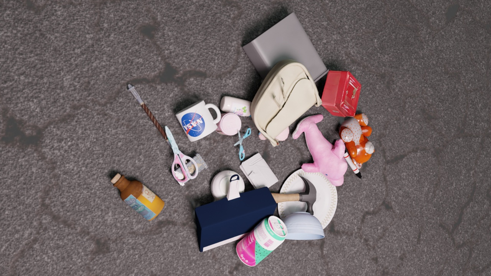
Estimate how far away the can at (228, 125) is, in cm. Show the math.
Edges: (216, 124), (241, 124)
True size ~ 7.5 cm
Apparent size = 241 - 216 = 25 px
Focal length ~ 350 px
Distance from the camera = focal length * true size / apparent size = 350 * 7.5 / 25 = 105.0 cm
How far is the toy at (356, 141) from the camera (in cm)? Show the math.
Edges: (347, 118), (369, 159)
True size ~ 16.6 cm
Apparent size = sqrt((369 - 347)**2 + (159 - 118)**2) = 47 px
Distance from the camera = focal length * true size / apparent size = 350 * 16.6 / 47 = 123.6 cm
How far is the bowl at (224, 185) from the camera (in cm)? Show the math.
Edges: (210, 189), (243, 179)
True size ~ 10.4 cm
Apparent size = sqrt((243 - 210)**2 + (189 - 179)**2) = 34 px
Distance from the camera = focal length * true size / apparent size = 350 * 10.4 / 34 = 107.1 cm
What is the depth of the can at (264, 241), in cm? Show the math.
Edges: (240, 259), (283, 222)
True size ~ 17.7 cm
Apparent size = sqrt((283 - 240)**2 + (259 - 222)**2) = 57 px
Distance from the camera = focal length * true size / apparent size = 350 * 17.7 / 57 = 108.7 cm
